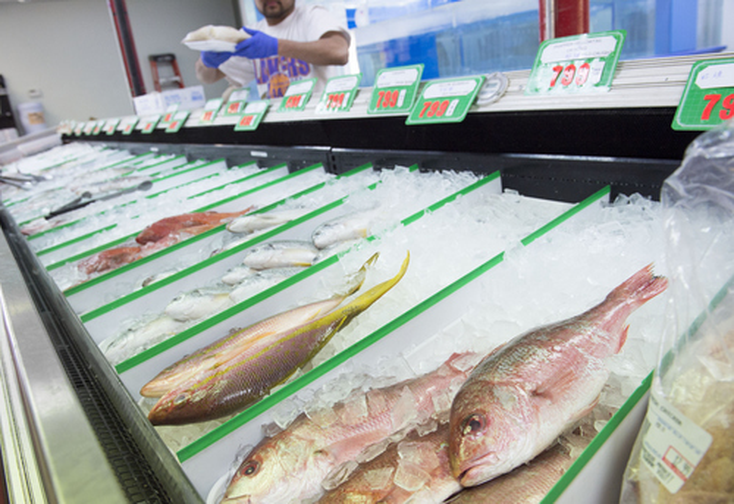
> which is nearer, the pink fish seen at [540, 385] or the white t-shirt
the pink fish
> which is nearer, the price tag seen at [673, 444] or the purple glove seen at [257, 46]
the price tag
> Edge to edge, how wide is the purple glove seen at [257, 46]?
~10.2 centimetres
